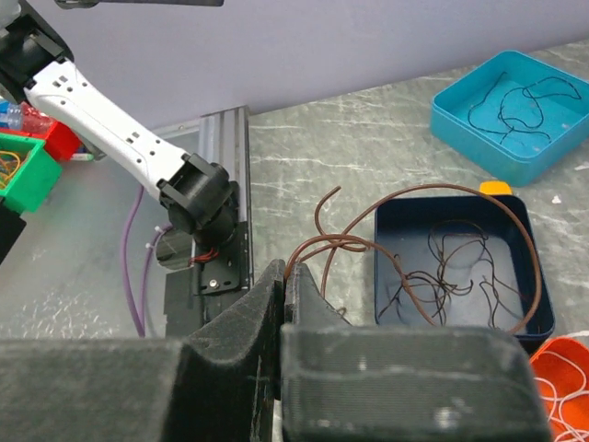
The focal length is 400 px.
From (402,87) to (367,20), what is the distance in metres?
0.137

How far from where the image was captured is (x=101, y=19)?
617 mm

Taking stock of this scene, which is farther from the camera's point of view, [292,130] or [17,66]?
[292,130]

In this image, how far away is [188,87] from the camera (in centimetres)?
72.8

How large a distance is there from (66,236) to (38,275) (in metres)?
0.077

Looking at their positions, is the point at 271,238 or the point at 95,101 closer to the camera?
the point at 95,101

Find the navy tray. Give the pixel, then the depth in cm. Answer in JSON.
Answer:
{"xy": [381, 253], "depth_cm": 54.4}

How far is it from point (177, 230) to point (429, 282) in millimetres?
385

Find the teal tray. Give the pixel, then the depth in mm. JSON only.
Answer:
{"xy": [466, 138], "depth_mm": 585}

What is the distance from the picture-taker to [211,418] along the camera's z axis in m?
0.044

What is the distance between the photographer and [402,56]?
0.720 metres

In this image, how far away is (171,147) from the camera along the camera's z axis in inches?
19.61

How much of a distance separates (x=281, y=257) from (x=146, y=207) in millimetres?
265

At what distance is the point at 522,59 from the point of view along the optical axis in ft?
2.071

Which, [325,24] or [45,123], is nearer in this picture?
[325,24]

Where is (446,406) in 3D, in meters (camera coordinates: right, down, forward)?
(0.011, 0.014, 0.029)

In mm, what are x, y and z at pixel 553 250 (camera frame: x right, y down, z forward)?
(330, 38, 496)

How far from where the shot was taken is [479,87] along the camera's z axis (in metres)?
0.666

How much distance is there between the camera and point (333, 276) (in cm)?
54.4
